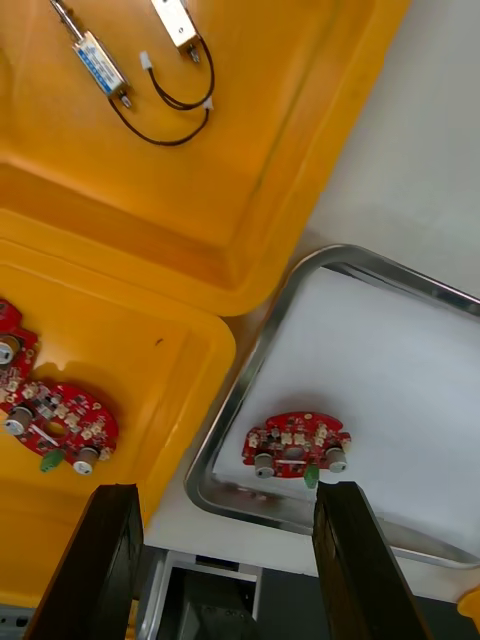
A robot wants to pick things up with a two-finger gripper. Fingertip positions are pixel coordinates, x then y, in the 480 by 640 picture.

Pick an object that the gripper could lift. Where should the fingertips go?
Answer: [[298, 481], [326, 403]]

